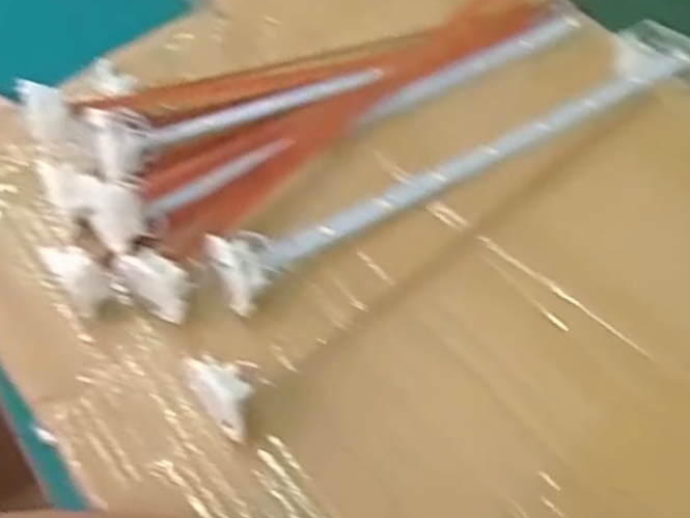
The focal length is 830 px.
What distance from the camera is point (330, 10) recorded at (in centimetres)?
49.1

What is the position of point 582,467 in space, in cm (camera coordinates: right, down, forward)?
(9.8, 8.6, 34.1)

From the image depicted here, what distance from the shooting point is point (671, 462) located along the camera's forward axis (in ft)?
1.11

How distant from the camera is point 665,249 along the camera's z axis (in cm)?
39.3

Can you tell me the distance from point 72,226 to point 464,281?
0.19m

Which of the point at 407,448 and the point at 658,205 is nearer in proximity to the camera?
the point at 407,448

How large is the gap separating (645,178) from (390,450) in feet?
0.62

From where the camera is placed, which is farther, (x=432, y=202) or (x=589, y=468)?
(x=432, y=202)

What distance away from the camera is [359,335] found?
1.256 feet

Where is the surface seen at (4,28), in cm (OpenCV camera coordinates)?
(-43.6, -29.5, 107.1)

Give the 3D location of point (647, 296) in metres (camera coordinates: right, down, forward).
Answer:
(0.138, 0.017, 0.379)

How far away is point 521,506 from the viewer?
0.34 m

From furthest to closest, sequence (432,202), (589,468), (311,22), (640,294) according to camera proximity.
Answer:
(311,22) → (432,202) → (640,294) → (589,468)

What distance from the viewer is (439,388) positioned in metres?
0.37

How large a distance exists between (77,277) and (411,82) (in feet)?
0.68

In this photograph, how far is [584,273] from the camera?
1.279ft

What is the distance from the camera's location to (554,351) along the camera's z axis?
36.9cm

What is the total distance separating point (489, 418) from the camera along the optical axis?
1.176 feet

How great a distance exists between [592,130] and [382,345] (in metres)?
0.17

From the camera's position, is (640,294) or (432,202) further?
(432,202)

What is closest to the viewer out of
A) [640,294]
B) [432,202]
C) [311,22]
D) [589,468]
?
[589,468]

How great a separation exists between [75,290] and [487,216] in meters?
0.20

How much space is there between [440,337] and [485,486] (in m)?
0.07
